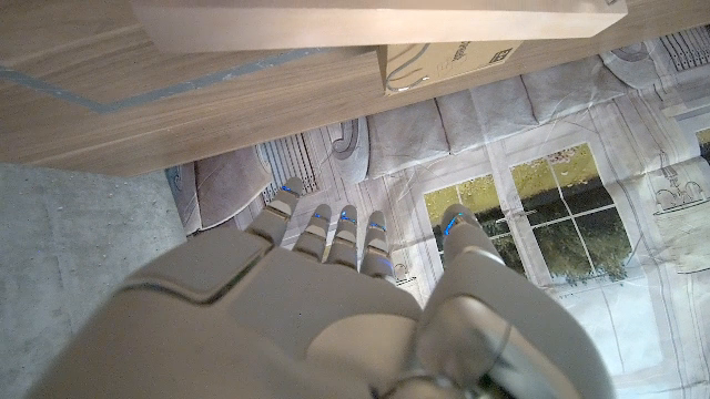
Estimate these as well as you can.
**Question:** quick check: the point at x=377, y=23 or point x=424, y=278 closer to cam?
**Answer:** the point at x=377, y=23

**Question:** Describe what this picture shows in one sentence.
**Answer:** A grey robotic hand with blue marks on its fingers reaches over a printed sheet showing windows and architectural details, with wood-look boards and a cardboard box nearby.

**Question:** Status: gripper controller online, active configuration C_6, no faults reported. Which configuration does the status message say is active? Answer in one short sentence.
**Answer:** The active configuration is C_6.

**Question:** Can you tell how far point x=594, y=200 is from the camera, in inches?
**Answer:** 19 inches

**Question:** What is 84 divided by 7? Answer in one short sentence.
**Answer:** 84 divided by 7 is 12.

**Question:** Distance between the point at x=377, y=23 and point x=594, y=200 please
(Unit: inches)
**Answer:** 23 inches

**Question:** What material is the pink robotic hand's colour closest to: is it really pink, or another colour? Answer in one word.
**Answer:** Grey

